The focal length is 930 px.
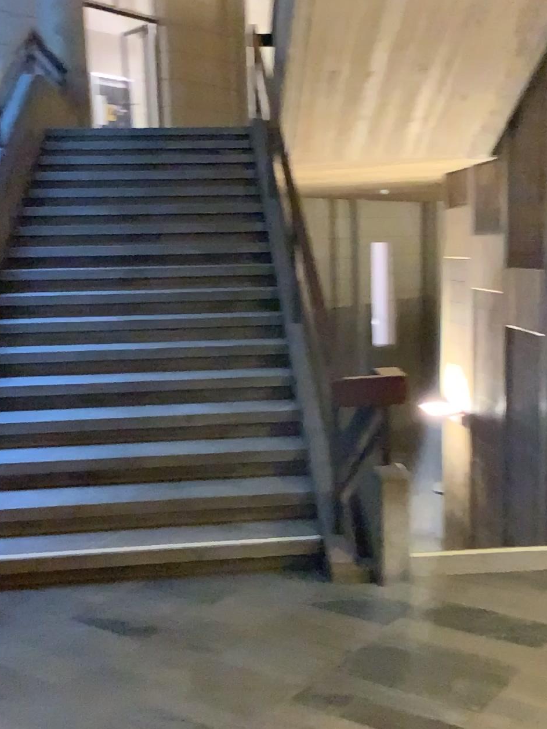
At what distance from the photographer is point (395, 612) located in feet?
12.5

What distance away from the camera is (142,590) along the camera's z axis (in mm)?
4151

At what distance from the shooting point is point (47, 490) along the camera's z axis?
4.73 meters

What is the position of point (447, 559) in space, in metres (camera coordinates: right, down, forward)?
(0.84, 0.95, 4.42)

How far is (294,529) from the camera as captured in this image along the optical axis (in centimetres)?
453

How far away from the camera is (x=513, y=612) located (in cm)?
372

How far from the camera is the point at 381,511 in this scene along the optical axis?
4.14 meters

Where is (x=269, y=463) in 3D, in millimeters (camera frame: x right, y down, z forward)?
(-23, 536, 4949)

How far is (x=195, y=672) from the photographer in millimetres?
3311

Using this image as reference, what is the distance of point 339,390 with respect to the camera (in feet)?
13.6

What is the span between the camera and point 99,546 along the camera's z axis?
14.3ft
